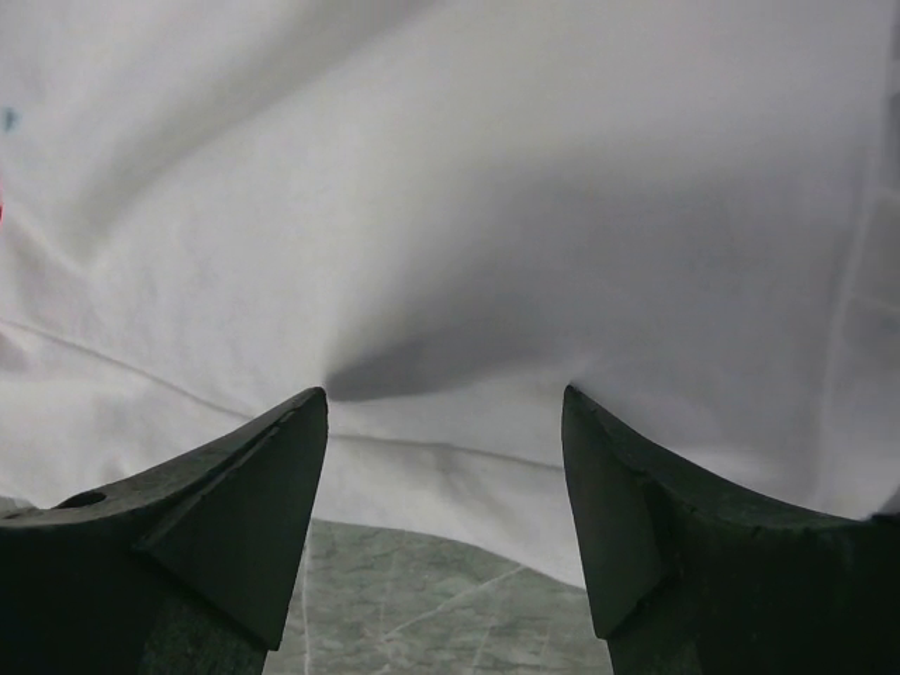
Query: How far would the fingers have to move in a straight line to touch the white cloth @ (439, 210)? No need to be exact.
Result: 0.05 m.
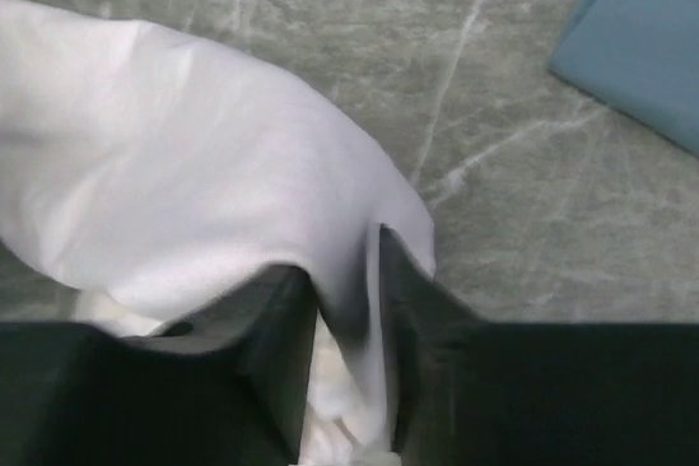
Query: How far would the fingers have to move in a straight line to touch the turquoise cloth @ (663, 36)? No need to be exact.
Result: 0.32 m.
